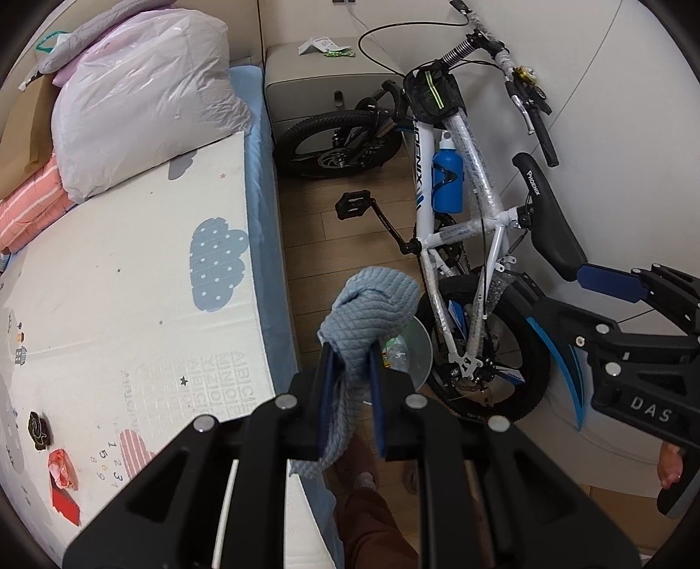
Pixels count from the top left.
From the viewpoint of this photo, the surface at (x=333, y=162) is 85.4 centimeters away.
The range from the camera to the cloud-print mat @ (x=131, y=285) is 35.6 centimeters.
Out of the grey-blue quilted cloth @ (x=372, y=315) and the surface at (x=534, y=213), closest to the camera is the grey-blue quilted cloth @ (x=372, y=315).
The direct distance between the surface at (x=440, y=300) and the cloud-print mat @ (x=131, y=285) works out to 66.4 centimeters.
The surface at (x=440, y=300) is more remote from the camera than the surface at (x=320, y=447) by 56.4 centimeters.
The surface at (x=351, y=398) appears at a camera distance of 11.9 centimeters.
